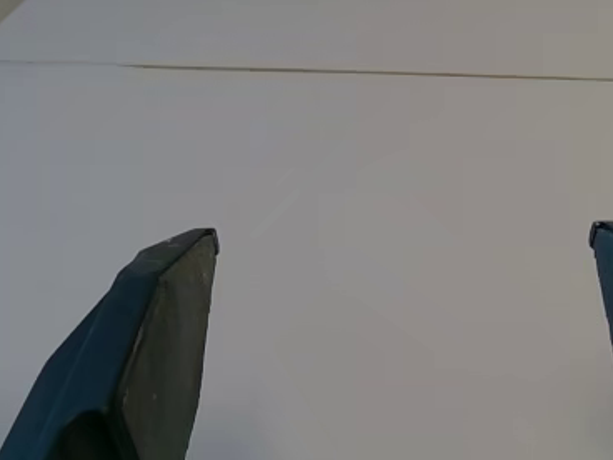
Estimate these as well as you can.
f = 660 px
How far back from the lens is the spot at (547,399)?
Approximately 21.0 centimetres.
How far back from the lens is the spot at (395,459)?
Approximately 19.7 centimetres.
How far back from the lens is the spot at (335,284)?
Approximately 25.5 centimetres.
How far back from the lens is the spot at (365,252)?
Approximately 26.9 centimetres.
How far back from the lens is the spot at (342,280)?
Approximately 25.6 centimetres.
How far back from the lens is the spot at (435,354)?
Approximately 22.8 centimetres.
